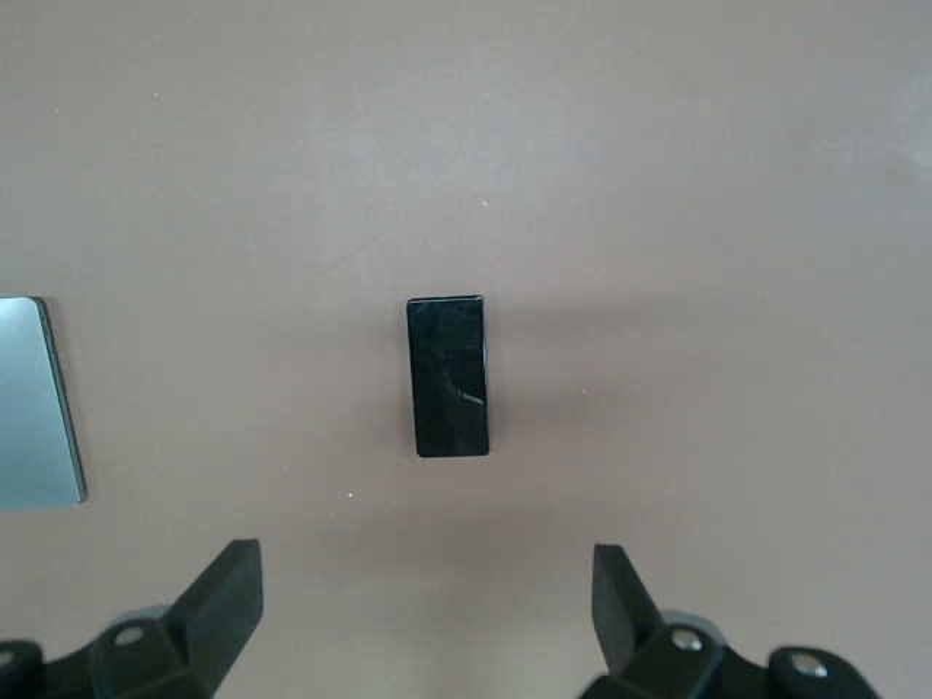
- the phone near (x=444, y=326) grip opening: 0.069 m
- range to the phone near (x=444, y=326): 0.527 m
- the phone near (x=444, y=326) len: 0.157 m
